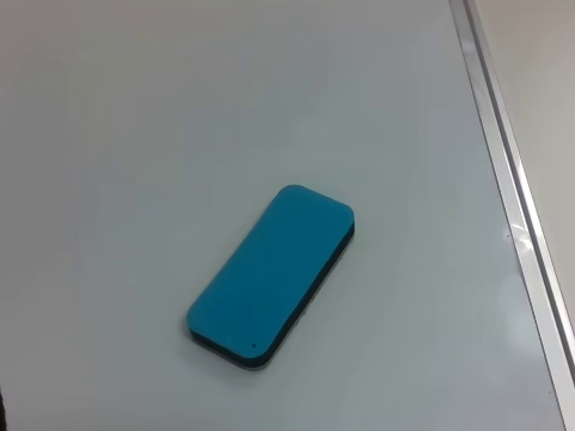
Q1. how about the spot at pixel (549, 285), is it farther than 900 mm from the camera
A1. no

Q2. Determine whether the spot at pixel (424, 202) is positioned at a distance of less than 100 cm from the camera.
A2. yes

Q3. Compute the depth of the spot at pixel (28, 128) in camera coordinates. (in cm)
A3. I'd estimate 51.3 cm.

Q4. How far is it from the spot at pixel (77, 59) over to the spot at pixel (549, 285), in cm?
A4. It comes to 37.4 cm.

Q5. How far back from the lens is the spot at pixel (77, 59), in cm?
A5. I'd say 55.7 cm.

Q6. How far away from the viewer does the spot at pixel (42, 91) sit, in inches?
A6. Approximately 21.1 in.

